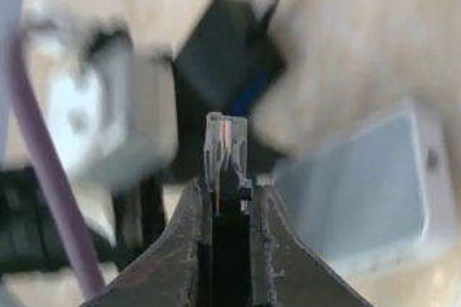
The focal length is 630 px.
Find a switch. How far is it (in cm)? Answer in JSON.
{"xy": [367, 184], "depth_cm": 31.4}
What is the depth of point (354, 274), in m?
0.324
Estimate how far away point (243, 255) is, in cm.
11.6
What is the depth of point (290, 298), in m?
0.082
